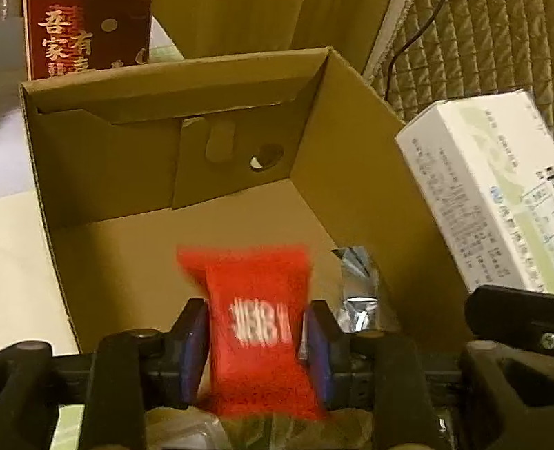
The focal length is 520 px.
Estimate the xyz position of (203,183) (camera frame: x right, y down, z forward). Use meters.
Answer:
(-0.055, -0.031, 0.385)

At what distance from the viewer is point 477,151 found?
16.4 cm

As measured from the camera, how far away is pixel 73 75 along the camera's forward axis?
267mm

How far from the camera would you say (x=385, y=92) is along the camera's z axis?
81.1cm

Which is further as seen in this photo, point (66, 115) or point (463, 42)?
point (463, 42)

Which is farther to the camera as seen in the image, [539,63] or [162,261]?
[539,63]

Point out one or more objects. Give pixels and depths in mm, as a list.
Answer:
- dark red paper bag (92, 16): 342 mm
- open cardboard box (106, 175): 332 mm
- silver foil packet (358, 292): 282 mm
- red candy packet (258, 334): 143 mm
- medicine box (506, 189): 164 mm

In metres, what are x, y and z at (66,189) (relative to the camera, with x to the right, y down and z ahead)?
(-0.140, -0.022, 0.323)

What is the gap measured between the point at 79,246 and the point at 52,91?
0.405 feet

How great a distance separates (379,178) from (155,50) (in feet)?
1.033

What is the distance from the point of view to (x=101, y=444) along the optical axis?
0.211 feet

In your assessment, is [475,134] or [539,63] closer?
[475,134]

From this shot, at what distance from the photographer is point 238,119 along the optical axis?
34.9cm

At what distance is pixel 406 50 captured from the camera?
0.759 metres

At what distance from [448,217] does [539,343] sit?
0.054m

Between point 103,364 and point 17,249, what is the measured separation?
0.949ft

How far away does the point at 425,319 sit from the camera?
1.083ft

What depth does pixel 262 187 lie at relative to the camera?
426mm
